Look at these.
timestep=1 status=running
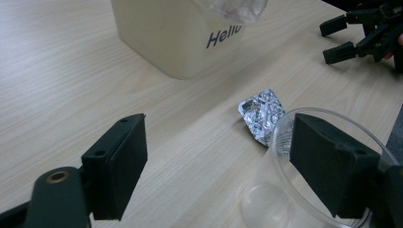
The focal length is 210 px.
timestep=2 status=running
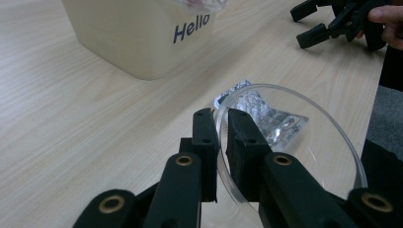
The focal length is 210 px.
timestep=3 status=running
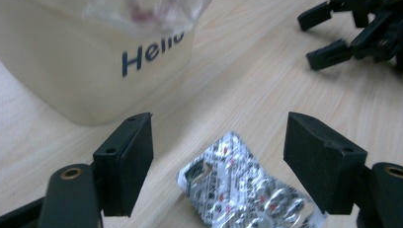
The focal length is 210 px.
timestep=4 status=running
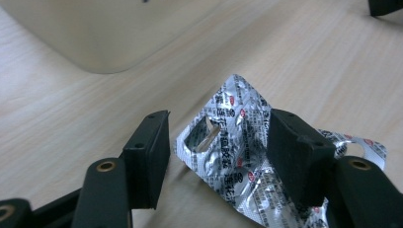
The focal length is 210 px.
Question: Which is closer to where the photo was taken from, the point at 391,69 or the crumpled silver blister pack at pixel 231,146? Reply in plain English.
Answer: The crumpled silver blister pack at pixel 231,146 is closer to the camera.

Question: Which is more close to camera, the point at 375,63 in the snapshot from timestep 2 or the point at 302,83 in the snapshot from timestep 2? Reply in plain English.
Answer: The point at 302,83 in the snapshot from timestep 2 is closest.

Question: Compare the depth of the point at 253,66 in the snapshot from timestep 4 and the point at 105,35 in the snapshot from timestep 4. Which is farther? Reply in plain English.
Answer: The point at 253,66 in the snapshot from timestep 4 lies farther out.

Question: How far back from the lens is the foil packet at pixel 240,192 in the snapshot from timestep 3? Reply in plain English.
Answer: The foil packet at pixel 240,192 in the snapshot from timestep 3 sits about 14.1 cm away.

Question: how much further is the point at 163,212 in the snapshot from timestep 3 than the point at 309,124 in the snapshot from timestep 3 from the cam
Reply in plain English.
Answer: The point at 163,212 in the snapshot from timestep 3 sits 5.0 cm further back.

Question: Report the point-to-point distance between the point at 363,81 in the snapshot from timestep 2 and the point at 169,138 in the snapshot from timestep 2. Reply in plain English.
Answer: Somewhere around 28.2 cm.

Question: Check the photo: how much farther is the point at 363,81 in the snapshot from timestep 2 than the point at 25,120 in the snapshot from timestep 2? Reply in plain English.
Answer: It's 10.4 cm deeper.

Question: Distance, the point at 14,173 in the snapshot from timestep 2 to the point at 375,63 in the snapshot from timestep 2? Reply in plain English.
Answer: The distance is about 46.5 cm.

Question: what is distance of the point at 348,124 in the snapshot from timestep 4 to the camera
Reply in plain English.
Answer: It's 13.0 cm away.

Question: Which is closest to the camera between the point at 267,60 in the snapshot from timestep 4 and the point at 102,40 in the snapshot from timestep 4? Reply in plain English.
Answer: The point at 102,40 in the snapshot from timestep 4 sits closer.

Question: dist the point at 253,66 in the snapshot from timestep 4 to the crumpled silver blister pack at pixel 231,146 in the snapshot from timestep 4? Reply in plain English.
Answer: Roughly 7.5 cm.

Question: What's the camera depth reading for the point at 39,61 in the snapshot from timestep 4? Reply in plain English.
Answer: It's 13.5 cm away.

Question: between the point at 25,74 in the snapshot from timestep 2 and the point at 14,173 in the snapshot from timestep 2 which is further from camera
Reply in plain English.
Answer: I think the point at 25,74 in the snapshot from timestep 2.

